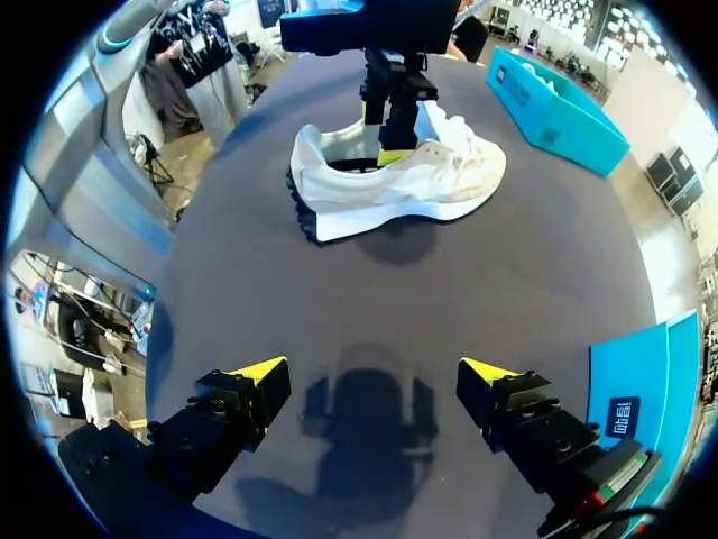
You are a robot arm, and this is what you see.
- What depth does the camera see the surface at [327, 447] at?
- 19.1 centimeters
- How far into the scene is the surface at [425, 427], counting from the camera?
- 20.0 centimeters
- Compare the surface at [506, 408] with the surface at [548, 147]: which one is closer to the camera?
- the surface at [506, 408]
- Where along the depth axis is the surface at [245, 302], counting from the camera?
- 24.5 centimeters
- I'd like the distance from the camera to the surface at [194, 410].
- 5.1 centimeters
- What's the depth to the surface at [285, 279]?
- 25.6 centimeters
